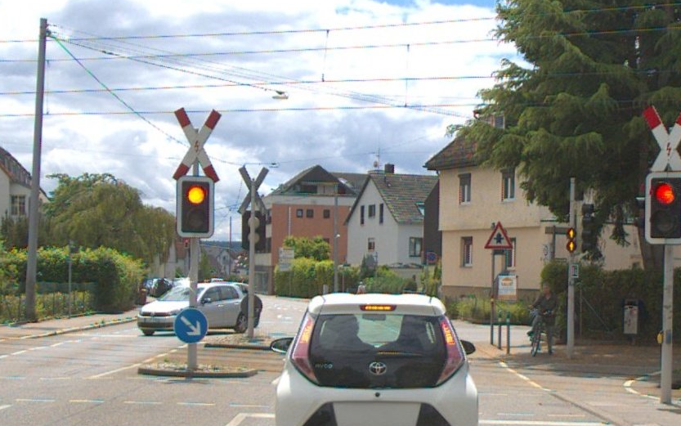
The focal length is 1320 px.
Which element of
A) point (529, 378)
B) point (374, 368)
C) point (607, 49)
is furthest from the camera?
point (607, 49)

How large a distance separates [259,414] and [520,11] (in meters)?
20.6

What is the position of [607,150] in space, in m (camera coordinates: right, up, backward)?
(6.47, 1.44, -31.83)

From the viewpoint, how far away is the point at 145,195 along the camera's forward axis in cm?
7878

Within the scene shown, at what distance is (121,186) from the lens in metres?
78.9

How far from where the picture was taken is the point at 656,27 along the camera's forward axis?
3452 centimetres

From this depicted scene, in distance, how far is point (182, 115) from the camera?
75.5 ft

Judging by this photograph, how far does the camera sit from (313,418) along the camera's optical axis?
33.1 ft

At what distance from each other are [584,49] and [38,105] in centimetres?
2126

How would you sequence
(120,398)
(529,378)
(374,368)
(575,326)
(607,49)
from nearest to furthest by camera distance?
(374,368) → (120,398) → (529,378) → (575,326) → (607,49)

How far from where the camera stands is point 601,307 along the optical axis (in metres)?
38.8

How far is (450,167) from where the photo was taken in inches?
2458

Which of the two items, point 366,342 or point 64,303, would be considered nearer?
point 366,342

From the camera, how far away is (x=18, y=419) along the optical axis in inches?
599

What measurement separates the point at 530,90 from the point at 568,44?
3.09 meters

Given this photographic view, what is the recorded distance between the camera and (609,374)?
27.2 meters

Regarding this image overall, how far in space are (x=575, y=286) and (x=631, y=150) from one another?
5119mm

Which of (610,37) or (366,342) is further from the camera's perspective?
(610,37)

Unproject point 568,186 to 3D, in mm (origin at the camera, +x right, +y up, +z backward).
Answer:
(5560, 633, -32038)

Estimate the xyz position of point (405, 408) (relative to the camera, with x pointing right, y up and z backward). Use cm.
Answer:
(50, -144, -1013)

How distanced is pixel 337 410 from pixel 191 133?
1358 centimetres

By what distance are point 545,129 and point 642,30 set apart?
3.34m
